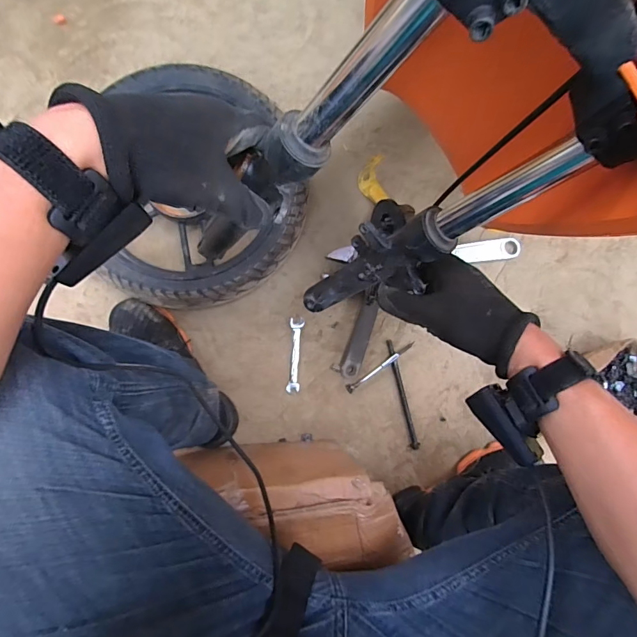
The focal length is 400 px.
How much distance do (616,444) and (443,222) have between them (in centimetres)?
20.0

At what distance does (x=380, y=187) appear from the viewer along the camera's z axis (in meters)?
0.709

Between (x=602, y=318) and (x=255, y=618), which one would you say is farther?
(x=602, y=318)

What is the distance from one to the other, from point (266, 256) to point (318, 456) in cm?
31.0

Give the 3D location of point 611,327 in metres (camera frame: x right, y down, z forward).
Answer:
(0.537, 0.017, 0.740)

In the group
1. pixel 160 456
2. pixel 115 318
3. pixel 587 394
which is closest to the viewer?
pixel 587 394

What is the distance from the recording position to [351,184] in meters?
0.727

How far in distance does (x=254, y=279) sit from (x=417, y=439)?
38.4 centimetres

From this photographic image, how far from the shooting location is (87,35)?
2.306 feet

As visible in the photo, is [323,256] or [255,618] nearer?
[255,618]

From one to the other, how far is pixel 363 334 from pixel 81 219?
1.726 feet

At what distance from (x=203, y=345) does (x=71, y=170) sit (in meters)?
0.505

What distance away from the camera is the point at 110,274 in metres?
0.615

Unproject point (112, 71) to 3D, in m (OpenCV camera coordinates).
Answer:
(-0.360, -0.432, 0.708)

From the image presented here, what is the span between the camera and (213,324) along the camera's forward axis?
0.682 meters

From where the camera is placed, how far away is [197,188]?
243 mm

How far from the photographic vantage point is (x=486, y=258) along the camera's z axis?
28.12 inches

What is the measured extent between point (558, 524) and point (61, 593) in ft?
1.205

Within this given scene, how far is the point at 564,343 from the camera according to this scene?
746mm

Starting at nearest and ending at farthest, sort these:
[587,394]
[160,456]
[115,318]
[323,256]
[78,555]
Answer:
[78,555], [587,394], [160,456], [115,318], [323,256]

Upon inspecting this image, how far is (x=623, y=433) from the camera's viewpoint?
26.3 cm

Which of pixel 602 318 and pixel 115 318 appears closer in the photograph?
pixel 115 318

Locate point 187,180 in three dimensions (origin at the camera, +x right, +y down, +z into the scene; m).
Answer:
(-0.077, -0.081, 0.236)
